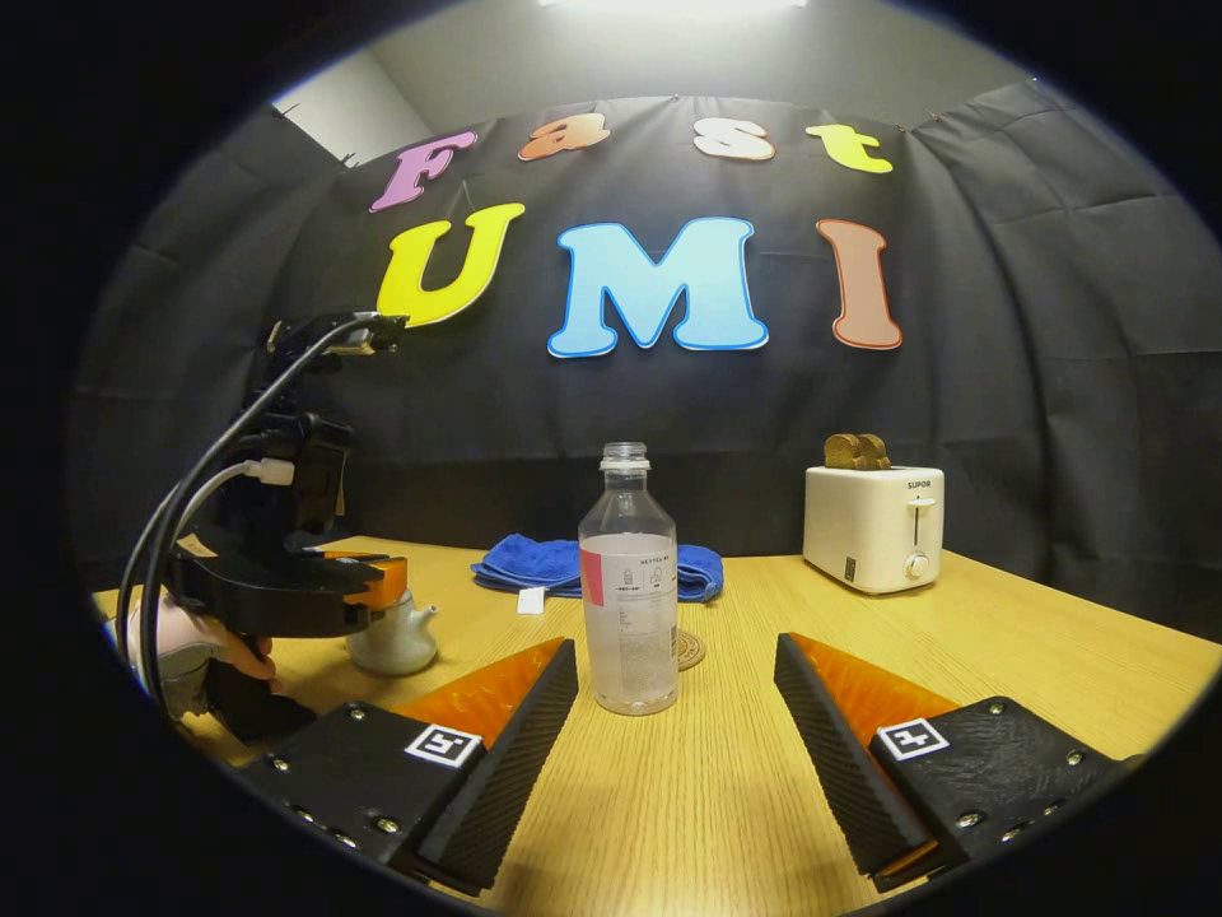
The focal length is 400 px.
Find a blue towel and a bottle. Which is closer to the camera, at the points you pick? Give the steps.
Blue towel: pixel (523, 562), depth ≈ 50.1 cm
Bottle: pixel (625, 530), depth ≈ 21.1 cm
Comparison: 21.1 < 50.1
Closer: bottle
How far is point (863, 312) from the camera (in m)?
0.59
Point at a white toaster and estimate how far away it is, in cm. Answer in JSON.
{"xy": [875, 511], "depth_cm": 39.5}
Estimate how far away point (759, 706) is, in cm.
22.0
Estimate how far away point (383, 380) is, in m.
0.59
